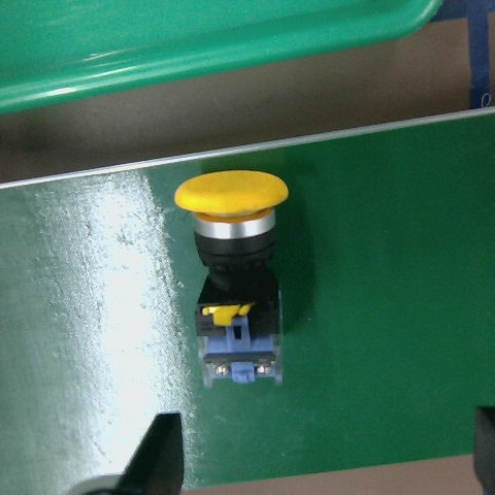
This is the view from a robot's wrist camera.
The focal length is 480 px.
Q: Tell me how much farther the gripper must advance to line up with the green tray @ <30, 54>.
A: 9.3 centimetres
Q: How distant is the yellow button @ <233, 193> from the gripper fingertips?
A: 8.2 centimetres
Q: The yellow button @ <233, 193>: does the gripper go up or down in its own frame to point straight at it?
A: up
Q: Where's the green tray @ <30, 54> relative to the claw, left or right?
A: left
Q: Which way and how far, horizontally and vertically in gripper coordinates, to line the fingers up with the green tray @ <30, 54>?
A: 14.1 centimetres to the left / 14.4 centimetres up
